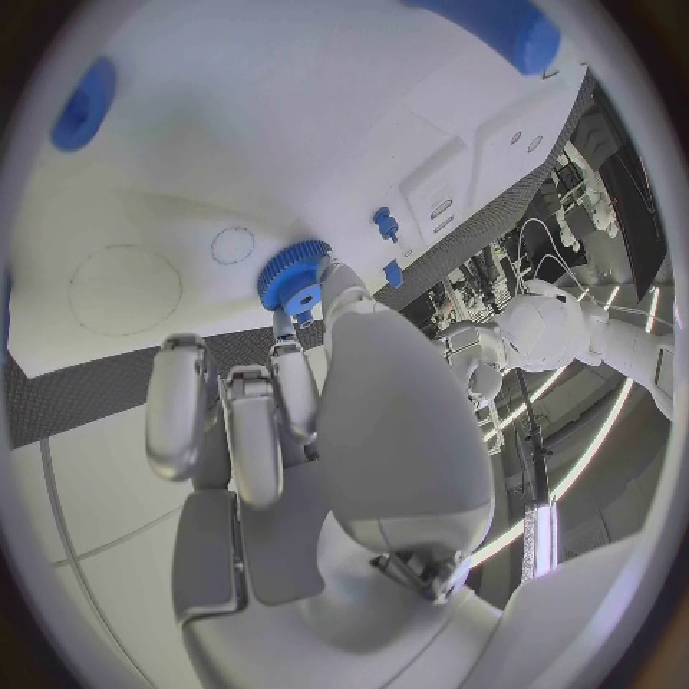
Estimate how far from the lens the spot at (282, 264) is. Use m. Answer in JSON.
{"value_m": 0.116}
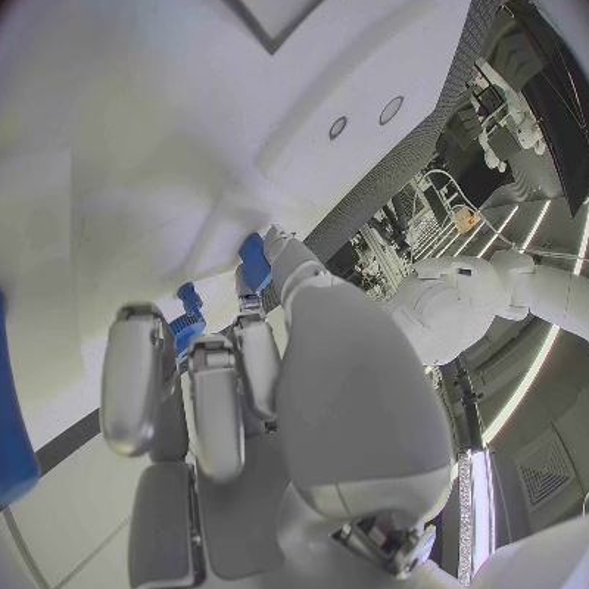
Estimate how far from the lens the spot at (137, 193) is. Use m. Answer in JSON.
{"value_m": 0.054}
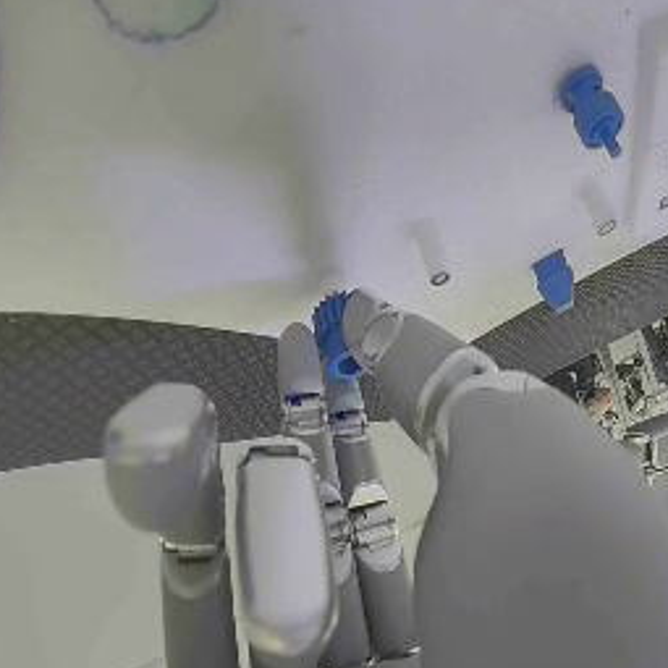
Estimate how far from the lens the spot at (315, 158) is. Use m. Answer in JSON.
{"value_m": 0.098}
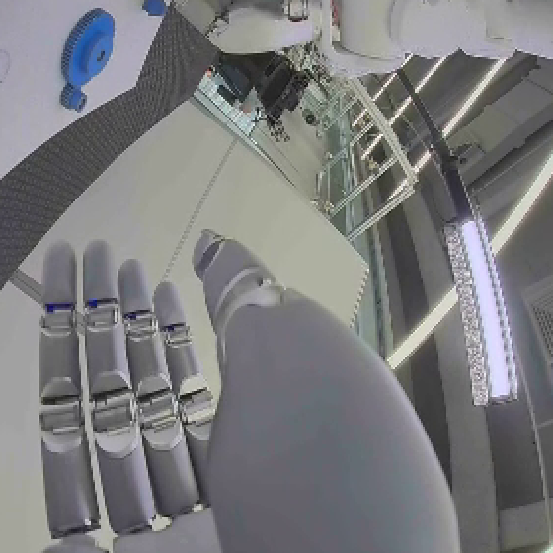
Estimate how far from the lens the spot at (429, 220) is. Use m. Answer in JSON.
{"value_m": 2.961}
